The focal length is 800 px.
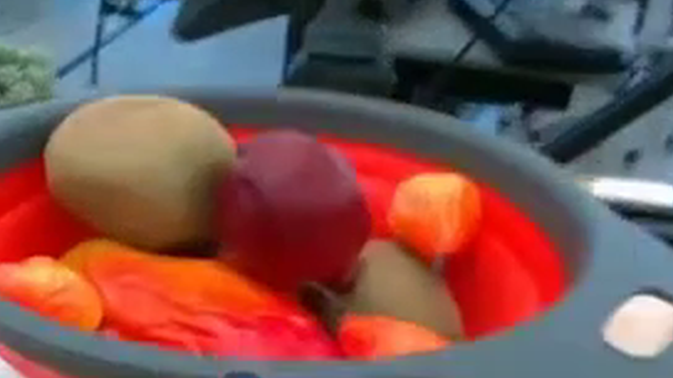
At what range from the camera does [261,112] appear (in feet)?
1.080

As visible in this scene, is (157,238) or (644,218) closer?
(157,238)

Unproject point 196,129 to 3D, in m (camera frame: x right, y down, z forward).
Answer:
(-0.045, -0.019, 0.253)

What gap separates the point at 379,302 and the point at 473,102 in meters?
0.944

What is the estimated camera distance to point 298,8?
0.496 m

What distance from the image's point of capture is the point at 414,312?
252mm

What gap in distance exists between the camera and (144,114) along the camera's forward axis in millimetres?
256

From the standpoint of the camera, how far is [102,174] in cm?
24.7

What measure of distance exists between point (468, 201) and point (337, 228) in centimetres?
6.8

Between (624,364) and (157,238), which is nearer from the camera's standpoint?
(624,364)

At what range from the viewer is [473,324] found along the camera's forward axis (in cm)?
26.8

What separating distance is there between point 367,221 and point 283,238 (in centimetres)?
2.6

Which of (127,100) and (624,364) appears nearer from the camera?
(624,364)

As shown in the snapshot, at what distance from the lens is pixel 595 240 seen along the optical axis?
22.8 centimetres

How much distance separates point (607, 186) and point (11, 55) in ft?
2.006

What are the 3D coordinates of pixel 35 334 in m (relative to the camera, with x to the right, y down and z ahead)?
(-0.061, 0.029, 0.154)

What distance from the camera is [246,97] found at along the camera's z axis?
32.9cm

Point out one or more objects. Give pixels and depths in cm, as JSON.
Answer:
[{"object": "dark red ball", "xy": [290, 213], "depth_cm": 22.5}]
